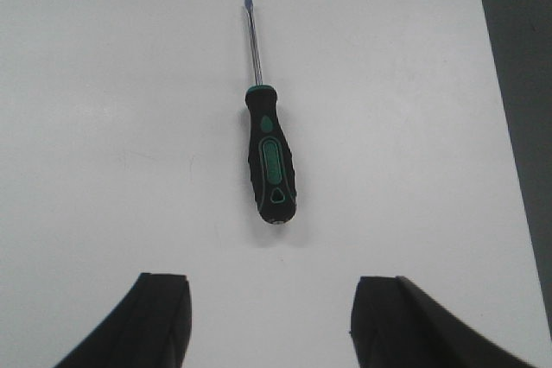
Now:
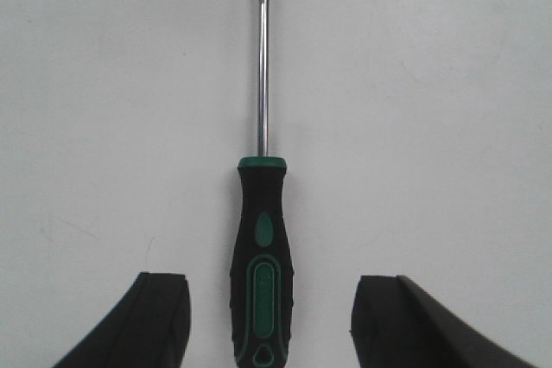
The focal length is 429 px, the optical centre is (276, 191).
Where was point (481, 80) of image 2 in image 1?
[395, 38]
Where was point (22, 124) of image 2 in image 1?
[108, 96]
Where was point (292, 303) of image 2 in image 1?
[293, 172]
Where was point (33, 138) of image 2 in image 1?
[114, 103]
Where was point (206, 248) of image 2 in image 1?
[230, 155]
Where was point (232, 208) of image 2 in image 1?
[245, 129]
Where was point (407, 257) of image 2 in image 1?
[372, 145]
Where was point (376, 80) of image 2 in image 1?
[327, 46]
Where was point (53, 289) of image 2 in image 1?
[128, 192]
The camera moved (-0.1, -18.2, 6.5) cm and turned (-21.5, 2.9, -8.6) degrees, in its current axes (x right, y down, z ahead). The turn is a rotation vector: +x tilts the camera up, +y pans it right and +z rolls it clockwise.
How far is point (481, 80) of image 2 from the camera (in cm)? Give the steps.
Same point in image 1: (395, 38)
Lens distortion: small
With the camera's turn undone = (395, 38) rotated by (21.5, -2.9, 8.6) degrees = (437, -153)
Disparity in y = -153 - 80 = -233 px
Pixels from centre = -153 - 191 = -344 px
Depth = (focal length * move down - pixels from centre * move ahead) / disparity = (429 * (-18.2) - (-344) * 6.5) / (-233) = (-7807.8 - (-2236)) / (-233) = -5571.8 / (-233) = 23.9 cm
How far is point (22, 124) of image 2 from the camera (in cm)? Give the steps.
Same point in image 1: (108, 96)
Lens distortion: small
With the camera's turn undone = (108, 96) rotated by (21.5, -2.9, 8.6) degrees = (80, -137)
Disparity in y = -137 - 124 = -261 px
Pixels from centre = -137 - 191 = -328 px
Depth = (focal length * move down - pixels from centre * move ahead) / disparity = (429 * (-18.2) - (-328) * 6.5) / (-261) = (-7807.8 - (-2132)) / (-261) = -5675.8 / (-261) = 21.7 cm
